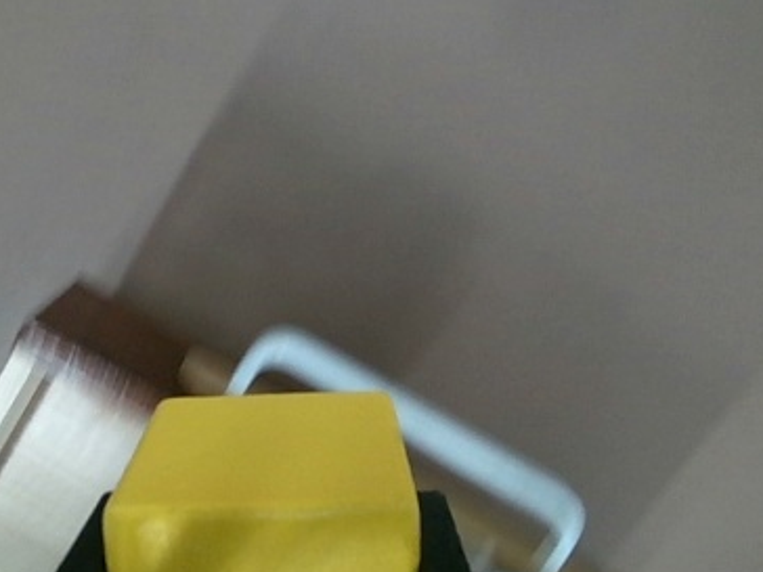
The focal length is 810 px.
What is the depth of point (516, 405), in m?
0.487
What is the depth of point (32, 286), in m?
0.469
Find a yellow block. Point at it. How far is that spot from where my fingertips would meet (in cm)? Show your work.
Where the fingertips would meet: at (274, 529), depth ≈ 16.4 cm
Yellow block: at (260, 518), depth ≈ 12.4 cm
Ahead = object depth − fingertip depth = 12.4 − 16.4 = -4.0 cm
Right of the fingertips ≈ 0.1 cm
Down from the fingertips ≈ -1.6 cm
Total distance = √(ahead² + right² + down²) = √((-4.0)² + 0.1² + (-1.6)²) = 4.3 cm
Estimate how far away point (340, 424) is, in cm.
15.6
